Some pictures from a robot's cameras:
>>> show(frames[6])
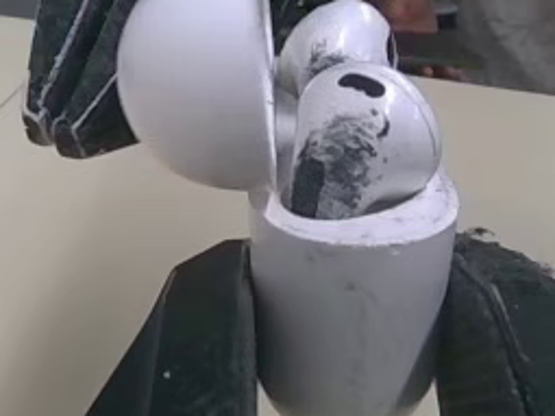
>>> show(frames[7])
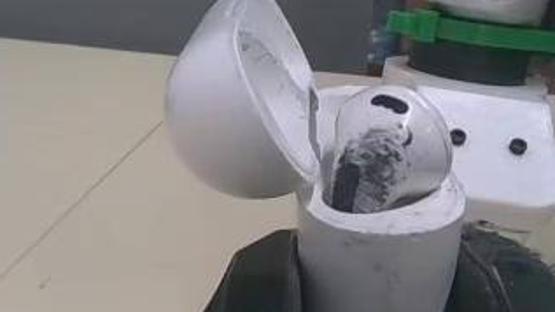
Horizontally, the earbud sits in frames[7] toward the right.
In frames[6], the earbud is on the right.
